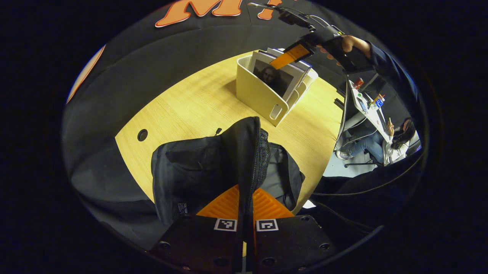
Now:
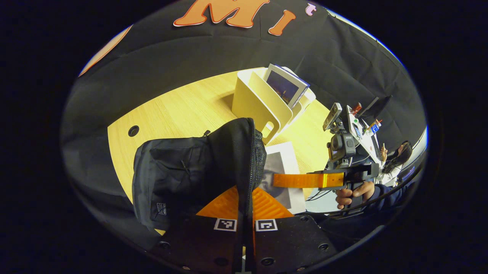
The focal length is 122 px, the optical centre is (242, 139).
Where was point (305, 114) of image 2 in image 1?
[310, 91]
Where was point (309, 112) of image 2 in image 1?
[313, 89]
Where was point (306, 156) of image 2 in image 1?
[316, 136]
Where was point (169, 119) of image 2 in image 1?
[176, 116]
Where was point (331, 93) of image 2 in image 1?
[331, 68]
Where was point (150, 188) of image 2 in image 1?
[169, 190]
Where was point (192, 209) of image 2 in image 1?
hidden
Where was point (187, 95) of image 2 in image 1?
[188, 88]
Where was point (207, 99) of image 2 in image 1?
[209, 89]
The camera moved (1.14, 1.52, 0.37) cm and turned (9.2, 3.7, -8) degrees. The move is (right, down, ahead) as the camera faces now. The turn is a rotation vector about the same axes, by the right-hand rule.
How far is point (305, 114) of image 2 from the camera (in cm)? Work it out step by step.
Match in image 1: (310, 91)
Lens distortion: too large to triangulate
Depth by eye: about 63.4 cm
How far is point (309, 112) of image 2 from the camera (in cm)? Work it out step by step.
Match in image 1: (313, 89)
Lens distortion: too large to triangulate
Depth by eye: about 65.7 cm
